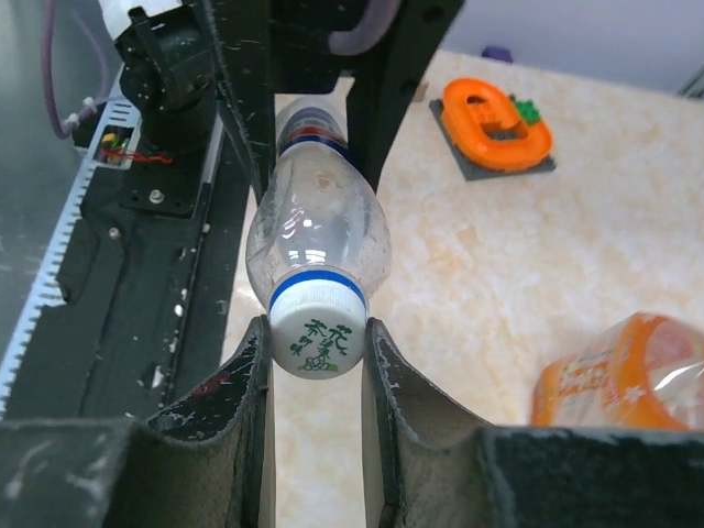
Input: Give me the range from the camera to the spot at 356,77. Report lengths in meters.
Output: 0.21 meters.
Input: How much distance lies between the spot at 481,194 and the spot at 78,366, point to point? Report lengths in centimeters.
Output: 45 centimeters.
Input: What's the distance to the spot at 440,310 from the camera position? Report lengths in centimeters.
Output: 47 centimeters.
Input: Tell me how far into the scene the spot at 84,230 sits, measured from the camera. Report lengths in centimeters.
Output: 43 centimeters.
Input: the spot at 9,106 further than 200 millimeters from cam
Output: Yes.
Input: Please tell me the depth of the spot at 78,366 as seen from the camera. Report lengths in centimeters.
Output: 37 centimeters.
